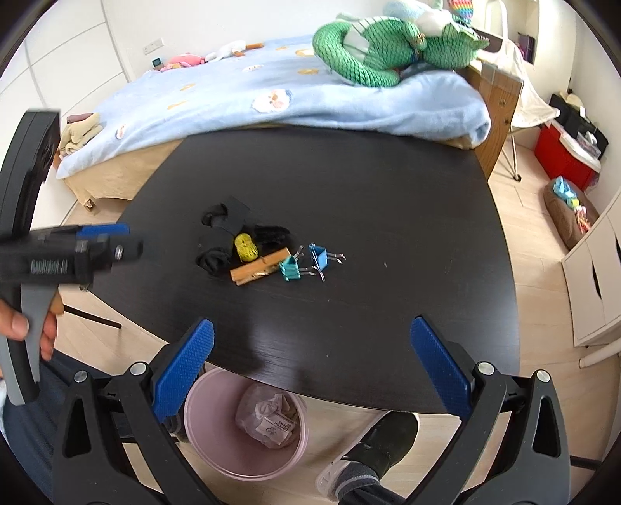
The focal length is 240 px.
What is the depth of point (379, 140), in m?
0.35
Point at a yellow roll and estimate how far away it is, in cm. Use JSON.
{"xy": [245, 247], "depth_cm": 23.6}
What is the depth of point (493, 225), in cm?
23.2
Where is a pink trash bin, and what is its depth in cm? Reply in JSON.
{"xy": [217, 447], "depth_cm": 30.1}
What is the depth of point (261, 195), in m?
0.30
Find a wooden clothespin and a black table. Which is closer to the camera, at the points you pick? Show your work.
Wooden clothespin: pixel (258, 267), depth ≈ 22.4 cm
Black table: pixel (388, 194), depth ≈ 27.5 cm
Compare the depths: 22.4 < 27.5
Answer: wooden clothespin
